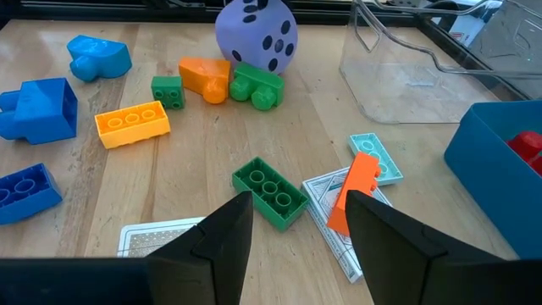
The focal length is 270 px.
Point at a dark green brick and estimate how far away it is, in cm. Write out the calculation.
Position in the image: (166, 85)
Edge pixels: (168, 76), (168, 108)
Size in pixels = 108 - 76 = 32 px
True size: about 3.5 cm
Depth = focal length * true size / size in pixels = 270 * 3.5 / 32 = 29.5 cm
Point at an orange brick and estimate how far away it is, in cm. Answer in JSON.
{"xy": [204, 72], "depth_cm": 32.4}
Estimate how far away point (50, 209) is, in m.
0.224
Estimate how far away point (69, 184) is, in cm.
24.1
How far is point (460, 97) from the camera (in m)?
0.341
